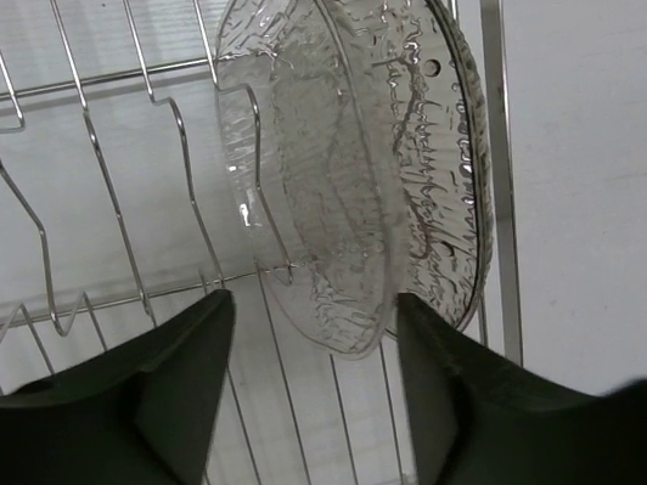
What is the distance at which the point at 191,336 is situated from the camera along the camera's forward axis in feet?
0.355

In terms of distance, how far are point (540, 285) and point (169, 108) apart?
0.830ft

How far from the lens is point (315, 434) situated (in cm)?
32.1

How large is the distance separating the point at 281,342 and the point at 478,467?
240 mm

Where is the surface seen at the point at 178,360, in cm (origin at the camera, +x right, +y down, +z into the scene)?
(-3.0, 2.5, 9.9)

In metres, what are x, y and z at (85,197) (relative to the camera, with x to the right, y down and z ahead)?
(-0.128, -0.024, 0.257)

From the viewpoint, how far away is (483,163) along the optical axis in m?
0.130

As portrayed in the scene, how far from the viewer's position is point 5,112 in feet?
0.787

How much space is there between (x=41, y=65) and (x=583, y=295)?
0.350 m

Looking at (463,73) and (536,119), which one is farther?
(536,119)

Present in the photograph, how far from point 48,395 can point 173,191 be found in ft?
0.673

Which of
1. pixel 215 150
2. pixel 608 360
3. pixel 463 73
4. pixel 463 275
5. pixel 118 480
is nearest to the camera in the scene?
pixel 118 480

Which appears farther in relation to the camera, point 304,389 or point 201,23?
point 304,389

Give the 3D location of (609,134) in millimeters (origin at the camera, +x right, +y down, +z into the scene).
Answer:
(176, -67, 290)

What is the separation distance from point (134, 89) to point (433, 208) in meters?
0.179

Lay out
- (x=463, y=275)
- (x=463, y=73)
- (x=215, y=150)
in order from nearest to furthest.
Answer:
(x=463, y=73)
(x=463, y=275)
(x=215, y=150)

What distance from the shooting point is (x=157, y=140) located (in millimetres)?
254

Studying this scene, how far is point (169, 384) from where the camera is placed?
0.310ft

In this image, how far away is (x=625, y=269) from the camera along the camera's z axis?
0.320 meters

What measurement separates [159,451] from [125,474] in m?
0.014

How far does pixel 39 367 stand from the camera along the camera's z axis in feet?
0.921

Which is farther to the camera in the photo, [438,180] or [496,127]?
[496,127]

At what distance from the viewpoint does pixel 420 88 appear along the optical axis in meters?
0.134
